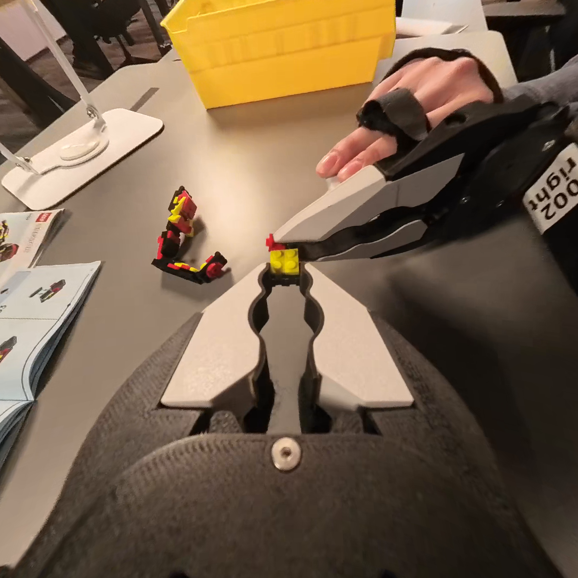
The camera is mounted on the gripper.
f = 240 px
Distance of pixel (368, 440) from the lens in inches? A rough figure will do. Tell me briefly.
About 2 in from the camera.
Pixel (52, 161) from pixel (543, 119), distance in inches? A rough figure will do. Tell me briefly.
Straight line: 22 in.
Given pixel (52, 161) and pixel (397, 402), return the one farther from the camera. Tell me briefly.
Looks like pixel (52, 161).
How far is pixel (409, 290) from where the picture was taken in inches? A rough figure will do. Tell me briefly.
Approximately 8 in.
